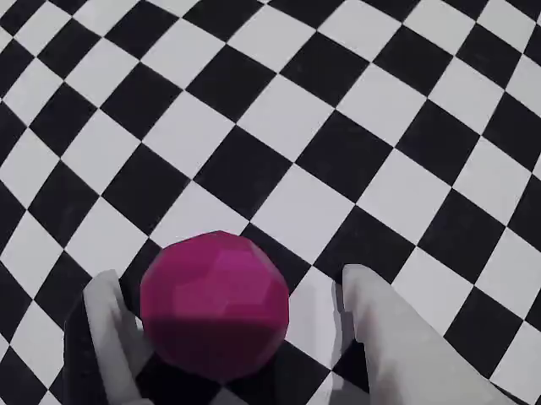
Input: Where in the image can you see the checkered bench?
Output: [279, 110]
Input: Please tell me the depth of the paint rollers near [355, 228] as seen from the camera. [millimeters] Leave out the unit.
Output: Paint rollers not found
Input: Estimate the distance that separates the pink ball near [214, 305] and the point at [461, 164]. [millimeters] Leave out the unit.
Output: 81
